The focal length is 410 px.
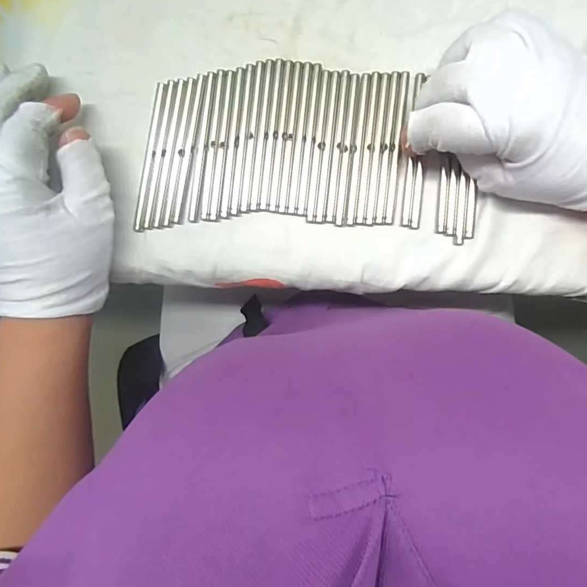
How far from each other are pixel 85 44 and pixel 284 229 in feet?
0.55

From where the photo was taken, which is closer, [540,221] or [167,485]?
[167,485]

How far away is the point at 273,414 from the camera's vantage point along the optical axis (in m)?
0.18

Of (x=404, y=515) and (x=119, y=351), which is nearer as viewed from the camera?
(x=404, y=515)

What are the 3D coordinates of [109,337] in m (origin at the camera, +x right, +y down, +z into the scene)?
(-0.240, 0.056, 0.556)

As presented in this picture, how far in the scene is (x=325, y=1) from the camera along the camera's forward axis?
0.786 feet

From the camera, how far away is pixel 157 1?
248mm

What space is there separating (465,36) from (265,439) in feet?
0.70

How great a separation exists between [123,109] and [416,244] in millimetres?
203

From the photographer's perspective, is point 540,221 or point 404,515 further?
point 540,221

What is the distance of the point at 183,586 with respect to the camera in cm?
14.7

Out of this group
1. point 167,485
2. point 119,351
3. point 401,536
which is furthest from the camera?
point 119,351

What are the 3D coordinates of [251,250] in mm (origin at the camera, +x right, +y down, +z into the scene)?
(-26, -28, 260)

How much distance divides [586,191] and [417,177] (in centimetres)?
8.8

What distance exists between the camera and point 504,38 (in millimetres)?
187

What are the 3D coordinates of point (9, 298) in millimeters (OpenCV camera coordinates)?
(-158, 2, 238)

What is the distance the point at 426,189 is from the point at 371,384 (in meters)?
0.13

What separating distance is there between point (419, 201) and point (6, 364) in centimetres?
25.9

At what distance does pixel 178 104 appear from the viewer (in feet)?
0.82

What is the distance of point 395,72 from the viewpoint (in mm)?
241

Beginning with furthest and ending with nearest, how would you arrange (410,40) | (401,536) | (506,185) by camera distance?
(410,40) → (506,185) → (401,536)

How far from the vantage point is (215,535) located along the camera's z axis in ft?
0.51

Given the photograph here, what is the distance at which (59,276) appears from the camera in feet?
0.76
